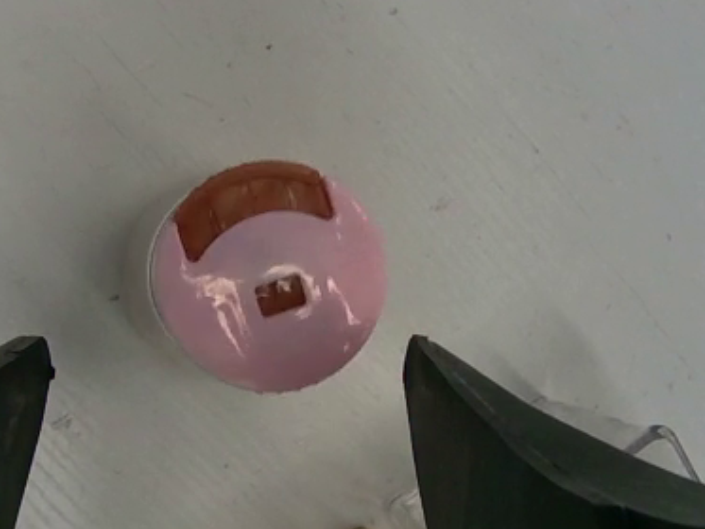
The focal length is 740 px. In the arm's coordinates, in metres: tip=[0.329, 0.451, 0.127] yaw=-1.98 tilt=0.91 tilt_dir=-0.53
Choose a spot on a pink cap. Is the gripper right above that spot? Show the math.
Pink cap: pixel (259, 276)
Where the gripper would land: (224, 356)
Gap right in the image ≈ 0.005 m
Gap up in the image ≈ 0.015 m
Image right, in the arm's axes = (cos(yaw), sin(yaw)) = (cos(-1.98), sin(-1.98)) = (-0.398, -0.917)
Image up, in the arm's axes = (-sin(yaw), cos(yaw)) = (0.917, -0.398)
Move = gap right · image right + gap up · image up = 0.005 · (-0.398, -0.917) + 0.015 · (0.917, -0.398) = (0.012, -0.011) m
New position = tip + move = (0.329, 0.451) + (0.012, -0.011) = (0.341, 0.440) m
Distance to move = √(0.012² + (-0.011)²) = 0.016 m
Lined up (within 0.02 m)? 0.016 < 0.02, so yes
